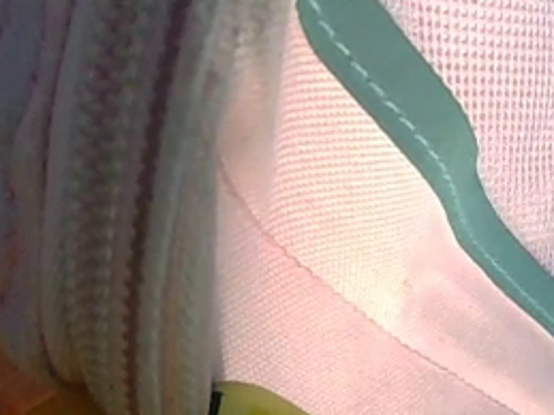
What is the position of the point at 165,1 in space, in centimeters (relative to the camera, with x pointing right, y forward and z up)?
(-1.0, 7.5, 1.9)

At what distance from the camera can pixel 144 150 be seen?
0.08 metres

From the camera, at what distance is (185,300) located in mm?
78

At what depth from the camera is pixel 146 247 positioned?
7.7 cm

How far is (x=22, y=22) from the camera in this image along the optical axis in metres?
0.08

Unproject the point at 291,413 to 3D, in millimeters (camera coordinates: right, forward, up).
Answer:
(1, 86, -20)

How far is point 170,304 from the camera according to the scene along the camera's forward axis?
0.08 meters

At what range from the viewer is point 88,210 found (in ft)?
0.26

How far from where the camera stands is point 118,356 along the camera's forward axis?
7.9cm

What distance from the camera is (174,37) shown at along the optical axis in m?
0.07

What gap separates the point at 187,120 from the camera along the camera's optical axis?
3.00 inches

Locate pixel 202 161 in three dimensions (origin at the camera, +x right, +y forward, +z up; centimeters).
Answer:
(-0.7, 7.8, 0.4)
